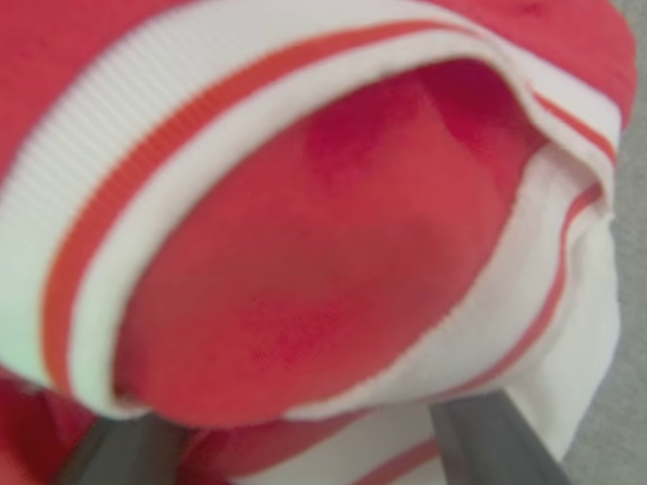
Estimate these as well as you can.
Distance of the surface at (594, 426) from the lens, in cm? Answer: approximately 10.1 centimetres
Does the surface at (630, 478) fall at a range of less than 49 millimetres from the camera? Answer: no
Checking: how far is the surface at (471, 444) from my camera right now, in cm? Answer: approximately 6.1 centimetres
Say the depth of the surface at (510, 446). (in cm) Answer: approximately 5.8 centimetres
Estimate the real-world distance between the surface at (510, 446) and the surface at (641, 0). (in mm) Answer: approximately 128 millimetres
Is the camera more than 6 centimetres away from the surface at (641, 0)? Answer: yes
